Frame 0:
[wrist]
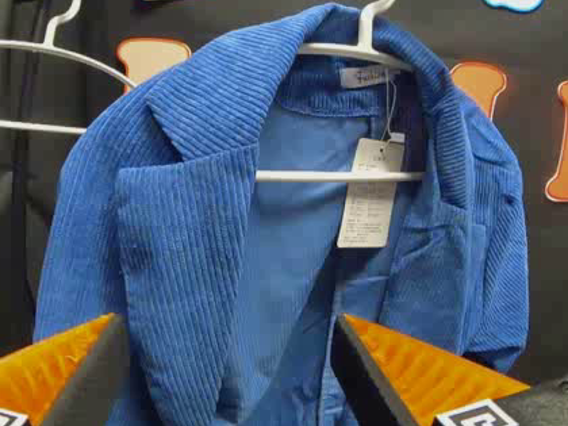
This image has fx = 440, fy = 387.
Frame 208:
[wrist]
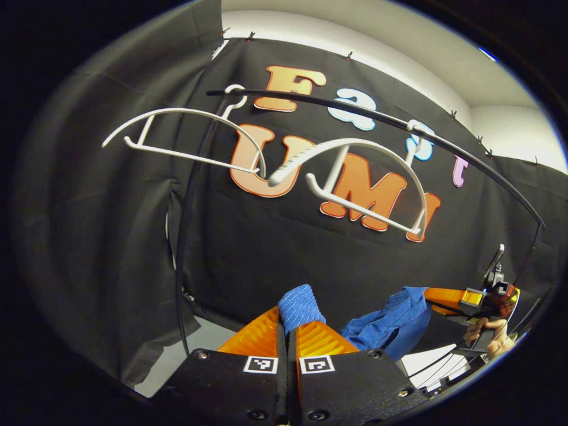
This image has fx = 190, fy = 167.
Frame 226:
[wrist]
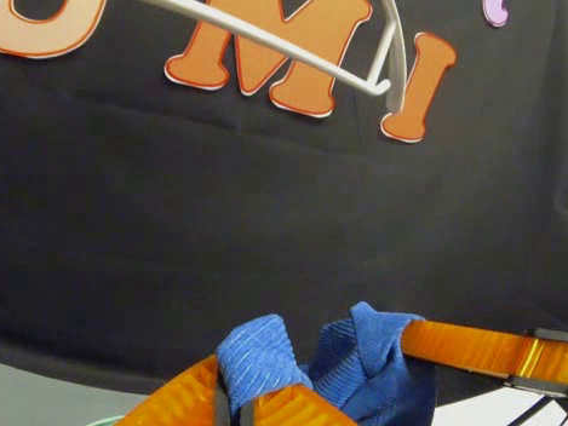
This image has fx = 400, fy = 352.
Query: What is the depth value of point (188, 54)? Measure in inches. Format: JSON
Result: {"answer_in": 24.5}
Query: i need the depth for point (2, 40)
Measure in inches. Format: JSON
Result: {"answer_in": 18.8}
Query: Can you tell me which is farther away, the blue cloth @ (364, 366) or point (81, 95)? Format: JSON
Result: {"answer": "point (81, 95)"}
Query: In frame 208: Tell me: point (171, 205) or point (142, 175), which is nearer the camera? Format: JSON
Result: {"answer": "point (142, 175)"}
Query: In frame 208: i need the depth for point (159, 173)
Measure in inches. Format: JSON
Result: {"answer_in": 27.0}
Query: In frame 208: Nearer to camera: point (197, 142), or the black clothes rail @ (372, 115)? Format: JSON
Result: {"answer": "black clothes rail @ (372, 115)"}
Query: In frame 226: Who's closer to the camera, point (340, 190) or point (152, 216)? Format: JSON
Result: {"answer": "point (152, 216)"}
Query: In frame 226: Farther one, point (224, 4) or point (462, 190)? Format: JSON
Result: {"answer": "point (462, 190)"}
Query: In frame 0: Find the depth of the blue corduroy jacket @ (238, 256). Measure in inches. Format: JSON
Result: {"answer_in": 8.6}
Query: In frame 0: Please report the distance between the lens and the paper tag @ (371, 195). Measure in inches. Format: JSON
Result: {"answer_in": 13.2}
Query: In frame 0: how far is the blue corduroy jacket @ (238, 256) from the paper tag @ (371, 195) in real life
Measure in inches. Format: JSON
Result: {"answer_in": 6.0}
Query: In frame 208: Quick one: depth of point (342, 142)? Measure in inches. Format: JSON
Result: {"answer_in": 6.8}
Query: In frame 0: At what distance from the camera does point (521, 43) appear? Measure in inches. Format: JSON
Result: {"answer_in": 30.3}
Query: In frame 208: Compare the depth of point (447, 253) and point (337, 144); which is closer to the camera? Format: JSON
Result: {"answer": "point (337, 144)"}
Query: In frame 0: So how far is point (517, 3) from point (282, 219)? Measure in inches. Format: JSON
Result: {"answer_in": 33.0}
